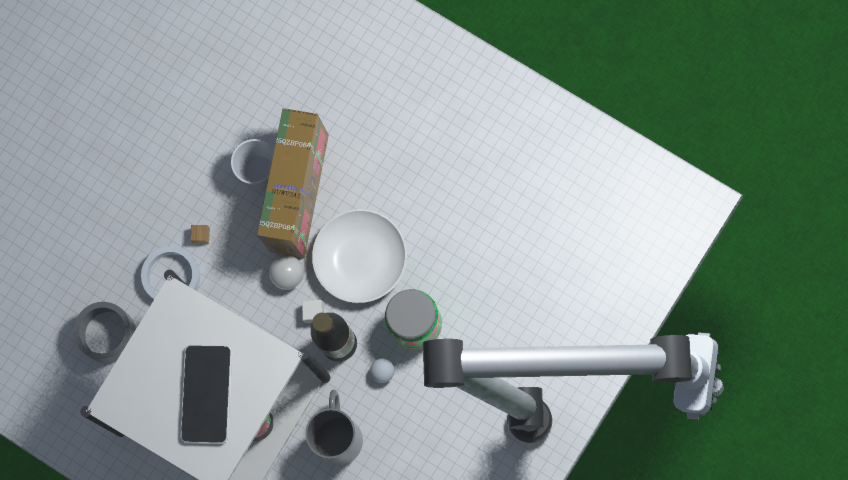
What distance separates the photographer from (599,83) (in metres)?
5.199

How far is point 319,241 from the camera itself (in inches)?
169.27

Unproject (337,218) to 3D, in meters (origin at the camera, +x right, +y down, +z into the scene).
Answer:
(-0.142, -0.035, 4.300)

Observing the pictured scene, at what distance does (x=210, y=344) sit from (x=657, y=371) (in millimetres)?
755

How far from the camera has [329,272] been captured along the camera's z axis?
4305mm

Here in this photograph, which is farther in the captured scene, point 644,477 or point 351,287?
point 644,477

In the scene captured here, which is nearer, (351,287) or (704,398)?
(704,398)

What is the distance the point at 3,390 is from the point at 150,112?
1.721 ft

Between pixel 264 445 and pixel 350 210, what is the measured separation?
0.410m

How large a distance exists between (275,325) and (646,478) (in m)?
1.050

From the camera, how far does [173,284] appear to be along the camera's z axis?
405.3 centimetres

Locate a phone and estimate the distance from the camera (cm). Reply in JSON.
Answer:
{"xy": [206, 394], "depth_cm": 400.8}

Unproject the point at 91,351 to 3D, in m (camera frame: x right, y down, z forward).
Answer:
(-0.544, 0.182, 4.278)

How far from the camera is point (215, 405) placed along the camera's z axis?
4003 millimetres

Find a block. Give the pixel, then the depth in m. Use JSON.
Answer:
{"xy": [311, 309], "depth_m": 4.276}

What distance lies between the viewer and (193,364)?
13.183 feet

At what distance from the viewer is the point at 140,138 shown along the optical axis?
438.8 centimetres

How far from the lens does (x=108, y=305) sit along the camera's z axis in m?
4.290

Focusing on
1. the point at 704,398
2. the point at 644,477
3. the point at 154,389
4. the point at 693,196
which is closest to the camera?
the point at 704,398
